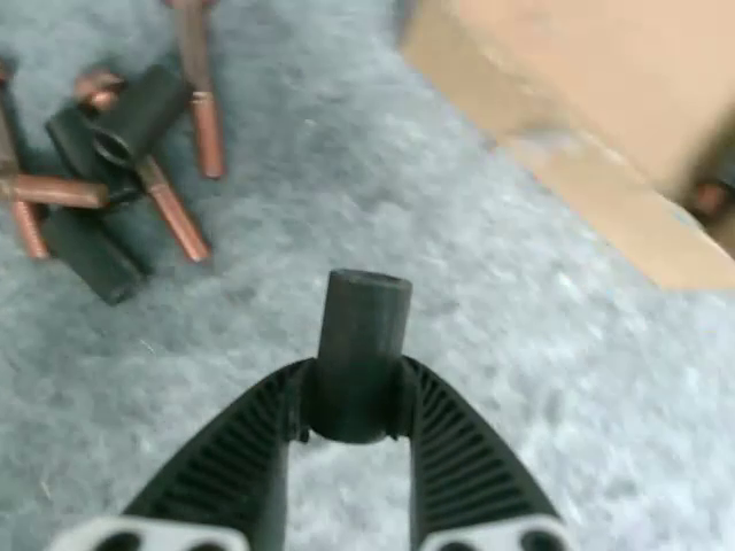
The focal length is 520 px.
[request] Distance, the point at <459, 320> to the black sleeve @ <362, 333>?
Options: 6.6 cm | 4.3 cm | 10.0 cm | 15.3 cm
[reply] 10.0 cm
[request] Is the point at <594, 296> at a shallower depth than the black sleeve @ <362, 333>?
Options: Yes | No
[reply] No
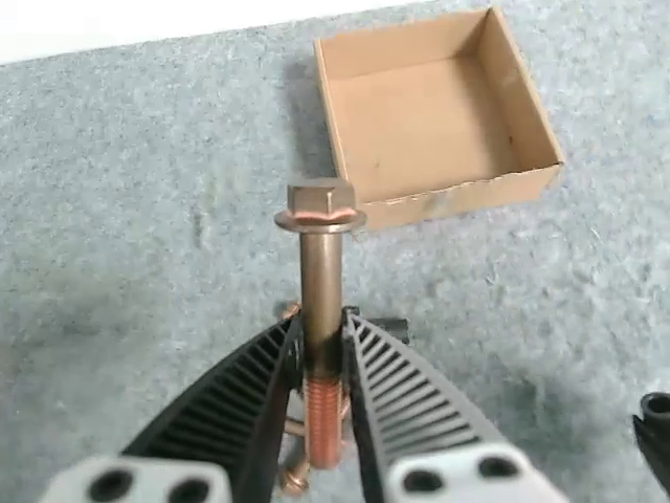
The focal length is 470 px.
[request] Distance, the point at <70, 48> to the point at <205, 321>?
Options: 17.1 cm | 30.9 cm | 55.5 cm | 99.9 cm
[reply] 30.9 cm
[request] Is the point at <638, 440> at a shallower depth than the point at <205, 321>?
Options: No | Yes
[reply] Yes
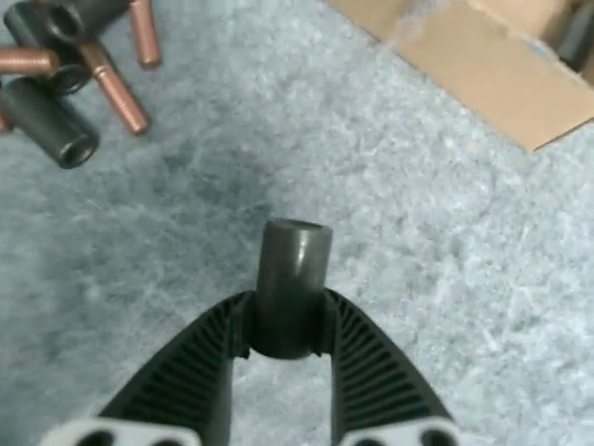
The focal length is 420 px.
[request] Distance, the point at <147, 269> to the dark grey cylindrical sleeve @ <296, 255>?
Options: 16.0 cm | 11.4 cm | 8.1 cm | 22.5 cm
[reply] 8.1 cm
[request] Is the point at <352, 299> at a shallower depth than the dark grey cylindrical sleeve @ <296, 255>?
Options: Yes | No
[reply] No
